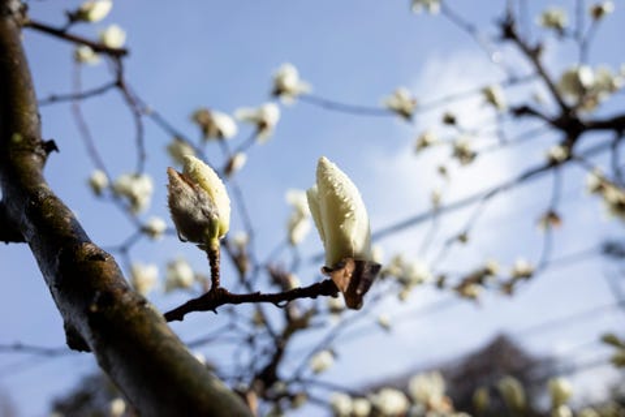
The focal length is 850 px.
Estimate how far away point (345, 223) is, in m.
0.341
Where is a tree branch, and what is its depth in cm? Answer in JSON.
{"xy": [250, 297], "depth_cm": 33.6}
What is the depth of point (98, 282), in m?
0.300
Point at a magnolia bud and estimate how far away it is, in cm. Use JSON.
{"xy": [343, 232], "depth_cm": 33.9}
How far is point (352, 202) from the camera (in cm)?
34.8
